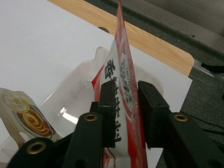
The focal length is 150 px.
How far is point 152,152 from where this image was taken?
251mm

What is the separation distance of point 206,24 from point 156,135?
1.667 m

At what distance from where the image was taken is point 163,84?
0.326 metres

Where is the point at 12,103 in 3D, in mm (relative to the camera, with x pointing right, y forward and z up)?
(-87, 133, -17)

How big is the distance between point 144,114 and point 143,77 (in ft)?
0.530

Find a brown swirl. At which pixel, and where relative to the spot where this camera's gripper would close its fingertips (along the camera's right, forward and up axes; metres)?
[24,117], offset (-0.091, 0.029, -0.025)

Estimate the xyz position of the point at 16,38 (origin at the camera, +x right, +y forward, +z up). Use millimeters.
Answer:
(-220, 349, 105)

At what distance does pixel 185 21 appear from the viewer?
1.386 meters

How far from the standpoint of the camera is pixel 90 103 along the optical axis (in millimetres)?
291

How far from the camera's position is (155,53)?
1.281 ft

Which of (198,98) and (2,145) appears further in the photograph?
(198,98)

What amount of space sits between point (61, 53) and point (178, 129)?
323 millimetres

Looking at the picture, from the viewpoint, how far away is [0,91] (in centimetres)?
12.7

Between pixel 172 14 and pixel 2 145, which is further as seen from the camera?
pixel 172 14

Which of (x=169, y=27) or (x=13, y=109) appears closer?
(x=13, y=109)

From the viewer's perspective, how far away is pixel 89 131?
6.1 centimetres

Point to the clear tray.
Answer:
(80, 87)

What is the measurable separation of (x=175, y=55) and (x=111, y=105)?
14.61 inches

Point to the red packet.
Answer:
[123, 66]

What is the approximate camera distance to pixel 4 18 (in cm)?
37.5
